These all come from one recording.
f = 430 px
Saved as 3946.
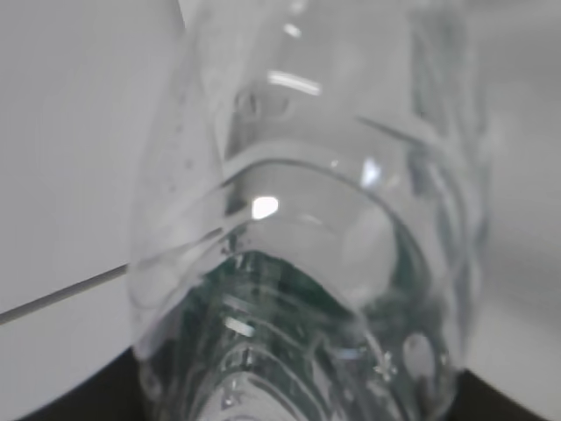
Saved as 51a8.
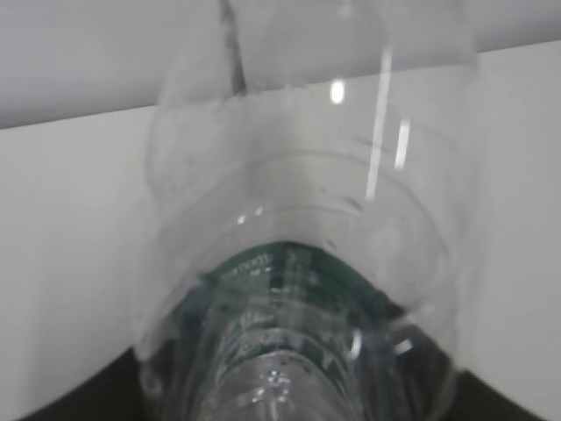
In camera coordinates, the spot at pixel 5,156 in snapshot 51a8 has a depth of 24 cm.
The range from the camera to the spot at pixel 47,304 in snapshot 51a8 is 19 cm.
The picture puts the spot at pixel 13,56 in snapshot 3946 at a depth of 31 cm.
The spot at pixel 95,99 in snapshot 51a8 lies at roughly 25 cm from the camera.
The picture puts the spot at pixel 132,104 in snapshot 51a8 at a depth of 26 cm.
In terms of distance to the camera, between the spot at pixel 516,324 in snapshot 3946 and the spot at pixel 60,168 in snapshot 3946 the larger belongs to the spot at pixel 60,168 in snapshot 3946.
